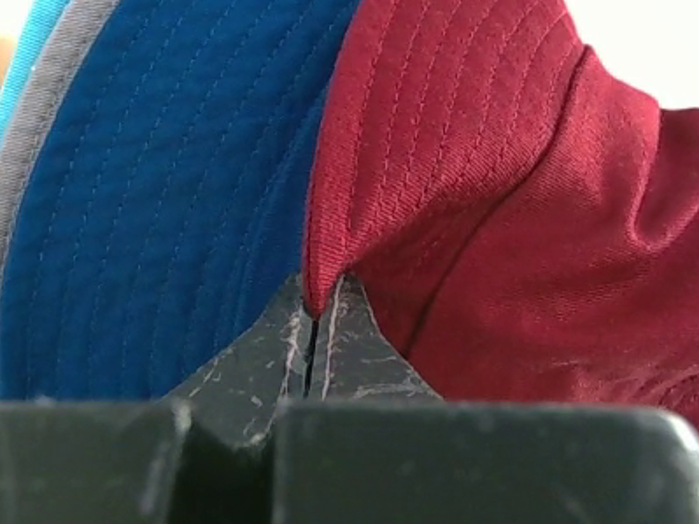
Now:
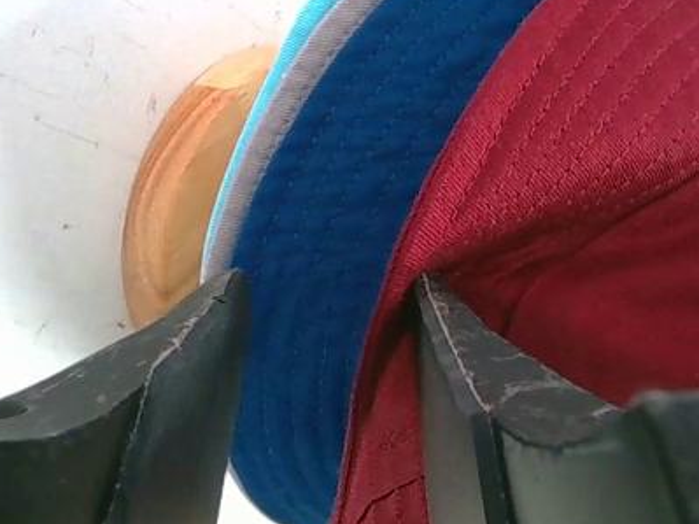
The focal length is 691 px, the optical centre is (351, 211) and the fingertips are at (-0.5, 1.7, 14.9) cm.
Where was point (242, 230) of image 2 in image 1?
[10, 246]
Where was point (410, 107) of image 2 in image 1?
[182, 92]
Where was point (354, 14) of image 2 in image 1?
out of view
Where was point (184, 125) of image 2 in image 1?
out of view
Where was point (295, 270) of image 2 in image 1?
[81, 282]
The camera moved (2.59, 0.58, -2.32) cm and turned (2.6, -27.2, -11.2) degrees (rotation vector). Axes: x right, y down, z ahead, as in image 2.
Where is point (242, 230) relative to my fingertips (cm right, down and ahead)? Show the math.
Same point in image 1: (10, 246)
Lens distortion: small
Corrected for the turn = (10, 246) rotated by (-2.6, 27.2, 11.2) degrees = (357, 243)
Disparity in x = 357 − 242 = 115 px
Pixels from centre = 357 − 351 = 6 px
Depth = (focal length × move right − pixels from centre × move ahead) ÷ disparity = (691 × 2.59 − 6 × (-2.32)) ÷ 115 = (1789.69 − (-13.92)) ÷ 115 = 1803.61 ÷ 115 = 15.7 cm
Right of the camera = (x − centre x) × depth ÷ focal length = (242 − 351) × 15.7 ÷ 691 = -2.5 cm
Down from the camera = (y − centre y) × depth ÷ focal length = (230 − 211) × 15.7 ÷ 691 = 0.4 cm
From the fingertips = (right, down, depth) − fingertips = (-2.5, 0.4, 15.7) − (-0.5, 1.7, 14.9) = (-2.0, -1.3, 0.8) cm
Between the fingers? maybe
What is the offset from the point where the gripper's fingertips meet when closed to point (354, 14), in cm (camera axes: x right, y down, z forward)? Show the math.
Same point in image 1: out of view, so can't triangulate
Depth by eye ≈ 15.0 cm
Right of the camera = (x − centre x) × depth ÷ focal length = (354 − 351) × 15.0 ÷ 691 = 0.1 cm
Down from the camera = (y − centre y) × depth ÷ focal length = (14 − 211) × 15.0 ÷ 691 = -4.3 cm
From the fingertips = (right, down, depth) − fingertips = (0.1, -4.3, 15.0) − (-0.5, 1.7, 14.9) = (0.6, -6.0, 0.1) cm
Between the fingers? no
